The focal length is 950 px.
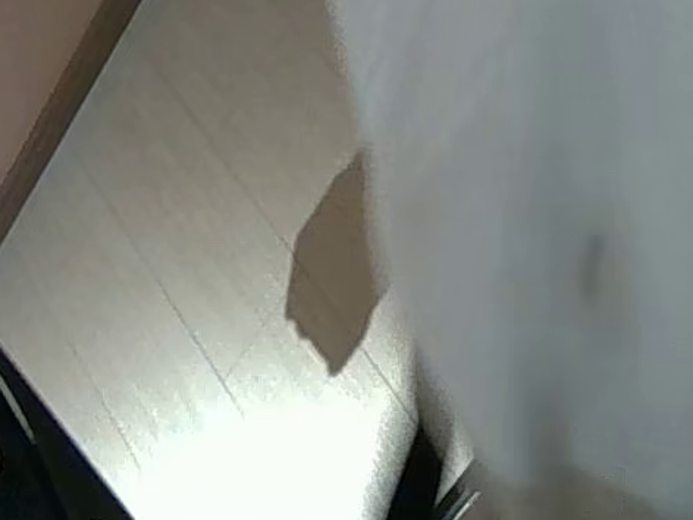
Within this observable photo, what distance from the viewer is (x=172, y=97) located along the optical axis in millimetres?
1476

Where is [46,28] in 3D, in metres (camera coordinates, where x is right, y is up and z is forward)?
(-0.423, 0.335, 1.493)

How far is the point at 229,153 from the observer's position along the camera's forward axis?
1.38m

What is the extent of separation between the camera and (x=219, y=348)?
1378mm

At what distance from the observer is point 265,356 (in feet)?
4.30

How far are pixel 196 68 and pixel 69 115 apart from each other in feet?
1.01

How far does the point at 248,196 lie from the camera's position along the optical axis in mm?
1342

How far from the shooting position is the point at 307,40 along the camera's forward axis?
4.163 ft

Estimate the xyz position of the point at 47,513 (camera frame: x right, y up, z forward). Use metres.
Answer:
(-0.119, -0.103, 0.412)

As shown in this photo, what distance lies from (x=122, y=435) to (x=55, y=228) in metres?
0.39

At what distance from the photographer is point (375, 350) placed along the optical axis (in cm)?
116.0

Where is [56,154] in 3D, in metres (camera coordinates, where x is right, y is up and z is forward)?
(-0.467, 0.173, 1.699)

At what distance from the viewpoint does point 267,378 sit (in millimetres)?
1303

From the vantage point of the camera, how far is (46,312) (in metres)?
1.71
